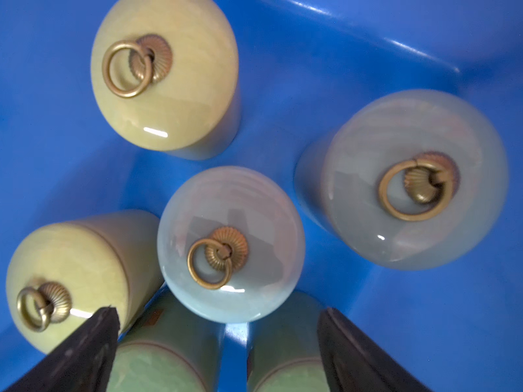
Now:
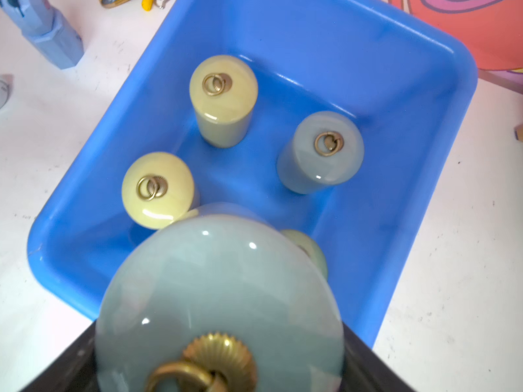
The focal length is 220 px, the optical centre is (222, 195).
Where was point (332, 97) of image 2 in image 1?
[406, 33]
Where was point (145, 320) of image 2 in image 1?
moved
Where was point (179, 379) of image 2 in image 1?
moved
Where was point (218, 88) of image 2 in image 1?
[141, 75]
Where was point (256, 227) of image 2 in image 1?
moved
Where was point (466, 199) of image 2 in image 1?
out of view
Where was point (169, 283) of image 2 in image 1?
moved
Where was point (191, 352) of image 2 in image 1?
moved
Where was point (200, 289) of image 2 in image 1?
moved
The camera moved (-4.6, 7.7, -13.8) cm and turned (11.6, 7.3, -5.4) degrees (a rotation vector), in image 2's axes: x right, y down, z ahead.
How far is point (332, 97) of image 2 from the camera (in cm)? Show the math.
In image 1: (406, 33)
Lens distortion: small, but non-square pixels can throw off triangulation
Depth ≈ 33.8 cm
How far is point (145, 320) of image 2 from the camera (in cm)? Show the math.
In image 1: it moved, so can't triangulate
Depth ≈ 6.5 cm
